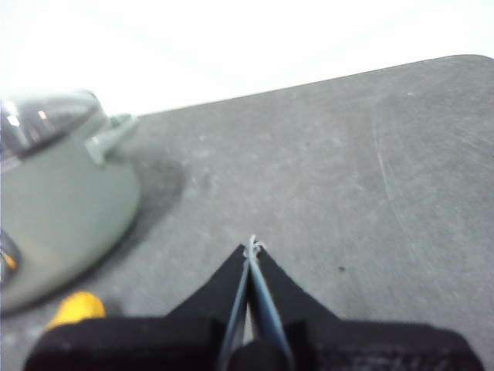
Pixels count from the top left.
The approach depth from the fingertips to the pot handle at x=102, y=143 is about 200 millimetres.
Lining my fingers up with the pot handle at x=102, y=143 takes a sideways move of 139 millimetres left.
